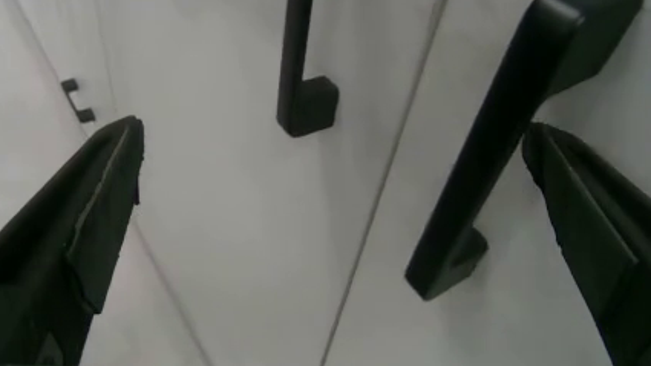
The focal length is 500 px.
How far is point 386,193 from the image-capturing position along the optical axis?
0.182 m

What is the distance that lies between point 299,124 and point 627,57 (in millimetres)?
108

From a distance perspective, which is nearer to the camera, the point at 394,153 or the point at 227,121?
the point at 394,153

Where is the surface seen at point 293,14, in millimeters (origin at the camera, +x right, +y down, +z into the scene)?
(-10, -53, 154)

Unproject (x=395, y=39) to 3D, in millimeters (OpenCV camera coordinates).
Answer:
(21, -44, 151)

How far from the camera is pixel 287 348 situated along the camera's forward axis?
0.332m

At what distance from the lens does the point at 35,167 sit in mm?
926

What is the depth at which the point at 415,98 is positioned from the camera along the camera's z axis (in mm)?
154

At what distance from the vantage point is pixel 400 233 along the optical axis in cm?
18.4

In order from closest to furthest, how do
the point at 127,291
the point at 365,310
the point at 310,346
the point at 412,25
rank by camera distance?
the point at 412,25
the point at 365,310
the point at 310,346
the point at 127,291

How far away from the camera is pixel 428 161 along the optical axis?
6.25 inches

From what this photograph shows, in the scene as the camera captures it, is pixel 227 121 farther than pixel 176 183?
No

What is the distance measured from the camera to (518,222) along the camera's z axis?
14.2cm

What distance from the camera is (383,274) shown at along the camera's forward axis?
0.667ft

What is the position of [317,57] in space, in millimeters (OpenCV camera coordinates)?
(-3, -47, 186)

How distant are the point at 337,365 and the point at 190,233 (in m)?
0.212

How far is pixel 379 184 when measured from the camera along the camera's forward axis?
0.608 ft

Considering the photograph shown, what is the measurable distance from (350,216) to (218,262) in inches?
8.48

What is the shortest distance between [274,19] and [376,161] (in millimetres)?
73

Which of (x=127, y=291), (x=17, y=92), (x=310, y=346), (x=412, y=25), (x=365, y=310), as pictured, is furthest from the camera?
(x=17, y=92)

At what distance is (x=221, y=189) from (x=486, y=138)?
0.240 m
